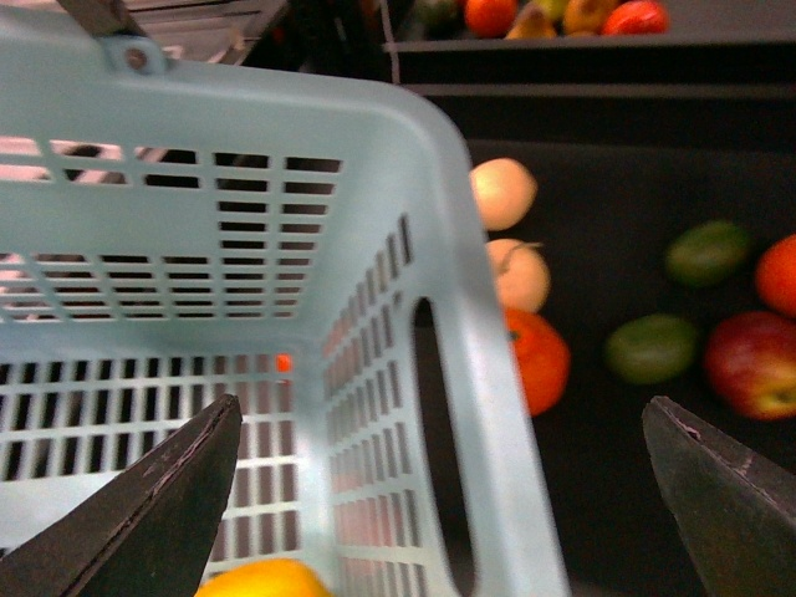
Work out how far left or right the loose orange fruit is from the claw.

Laterally, the loose orange fruit lies away from the gripper tips by 101 mm right.

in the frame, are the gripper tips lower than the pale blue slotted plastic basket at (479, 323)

Yes.

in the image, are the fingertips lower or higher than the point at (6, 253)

In the image, the fingertips appear lower than the point at (6, 253).

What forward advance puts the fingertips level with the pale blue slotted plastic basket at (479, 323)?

Along the gripper's pointing direction, the pale blue slotted plastic basket lies ahead of the fingertips by 67 mm.

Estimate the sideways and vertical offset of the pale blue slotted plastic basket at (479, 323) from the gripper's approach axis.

Aligning the claw with the pale blue slotted plastic basket at (479, 323) in gripper coordinates takes 20 mm right and 20 mm down.

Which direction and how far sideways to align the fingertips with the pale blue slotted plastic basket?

The arm's lateral step to align the jaws with the pale blue slotted plastic basket is 20 mm right.

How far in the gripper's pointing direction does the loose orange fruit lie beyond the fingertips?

Moving straight along its axis, the tool tip reaches the level of the loose orange fruit after 244 mm.

